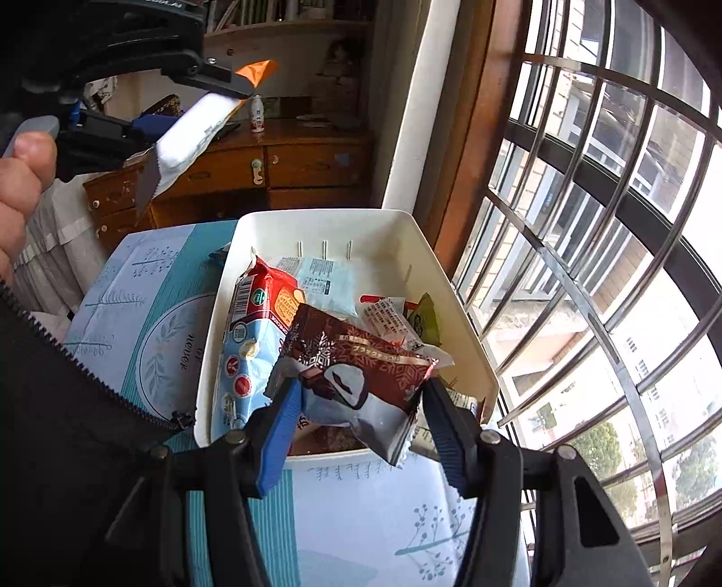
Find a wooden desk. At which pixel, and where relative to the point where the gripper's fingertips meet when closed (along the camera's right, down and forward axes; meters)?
(293, 167), offset (-0.225, -0.510, 0.677)

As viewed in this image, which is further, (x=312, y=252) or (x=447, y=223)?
(x=447, y=223)

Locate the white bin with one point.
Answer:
(361, 235)

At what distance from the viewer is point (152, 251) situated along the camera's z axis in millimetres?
417

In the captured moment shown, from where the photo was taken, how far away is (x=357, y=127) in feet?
2.748

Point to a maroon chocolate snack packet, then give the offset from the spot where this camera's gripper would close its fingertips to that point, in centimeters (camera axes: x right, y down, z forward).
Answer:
[361,361], offset (-0.1, -1.4, -0.6)

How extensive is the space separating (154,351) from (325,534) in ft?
0.988

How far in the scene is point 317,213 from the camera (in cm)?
37.3

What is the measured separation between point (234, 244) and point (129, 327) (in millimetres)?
219

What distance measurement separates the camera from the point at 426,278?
34.7 centimetres

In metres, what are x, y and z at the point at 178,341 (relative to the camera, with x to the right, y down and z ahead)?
(-0.240, 0.039, 0.304)

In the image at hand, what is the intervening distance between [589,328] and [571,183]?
0.871ft

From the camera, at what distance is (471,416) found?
0.088m

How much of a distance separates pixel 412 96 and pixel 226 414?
66.6 centimetres

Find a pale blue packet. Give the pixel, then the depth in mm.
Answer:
[323,280], 332 mm

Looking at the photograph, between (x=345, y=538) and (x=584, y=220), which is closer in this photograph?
(x=345, y=538)

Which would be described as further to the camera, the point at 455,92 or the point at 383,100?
the point at 383,100

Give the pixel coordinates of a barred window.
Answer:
(587, 226)

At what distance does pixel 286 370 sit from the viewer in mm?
130

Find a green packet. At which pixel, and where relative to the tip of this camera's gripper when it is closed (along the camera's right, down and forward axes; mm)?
(427,321), offset (75, -25, 188)

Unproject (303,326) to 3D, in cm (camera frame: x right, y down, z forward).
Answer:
(-3.0, 0.8, 14.0)

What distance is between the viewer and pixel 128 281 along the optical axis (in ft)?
1.186

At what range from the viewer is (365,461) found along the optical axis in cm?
24.4
